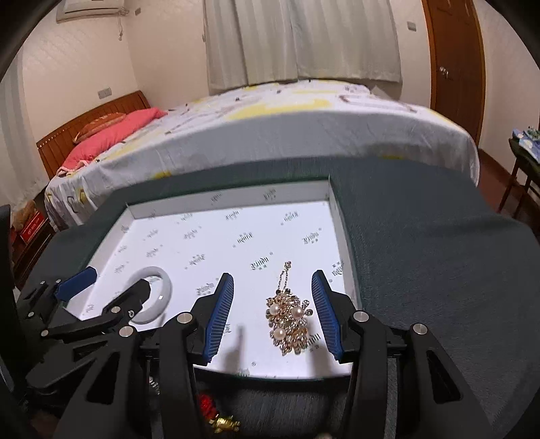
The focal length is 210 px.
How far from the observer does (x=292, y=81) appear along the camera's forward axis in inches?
54.32

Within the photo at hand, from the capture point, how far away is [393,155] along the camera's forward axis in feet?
1.215

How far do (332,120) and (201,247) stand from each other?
34.1cm

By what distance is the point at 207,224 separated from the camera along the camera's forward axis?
25.8 centimetres

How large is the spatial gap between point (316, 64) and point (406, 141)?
1413 millimetres

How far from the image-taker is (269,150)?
420 mm

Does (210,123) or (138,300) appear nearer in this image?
(138,300)

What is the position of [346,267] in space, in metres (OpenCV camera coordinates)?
(0.062, 0.034, 0.164)

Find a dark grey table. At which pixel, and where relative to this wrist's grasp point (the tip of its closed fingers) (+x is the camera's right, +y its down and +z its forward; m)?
(422, 257), offset (0.151, -0.006, 0.040)

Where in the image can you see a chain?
(289, 317)

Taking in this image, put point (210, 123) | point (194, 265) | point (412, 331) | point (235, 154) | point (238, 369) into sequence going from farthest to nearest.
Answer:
point (210, 123) > point (235, 154) > point (194, 265) > point (238, 369) > point (412, 331)

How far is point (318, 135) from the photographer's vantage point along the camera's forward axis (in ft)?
1.269

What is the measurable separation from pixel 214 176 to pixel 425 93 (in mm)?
2054

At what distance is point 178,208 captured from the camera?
28.4 centimetres

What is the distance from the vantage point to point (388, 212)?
0.753 ft

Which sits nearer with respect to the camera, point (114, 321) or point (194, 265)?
point (114, 321)

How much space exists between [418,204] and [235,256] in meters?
0.246

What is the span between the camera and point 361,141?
0.373 meters

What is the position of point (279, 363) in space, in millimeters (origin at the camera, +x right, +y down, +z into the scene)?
(5, 99, 126)
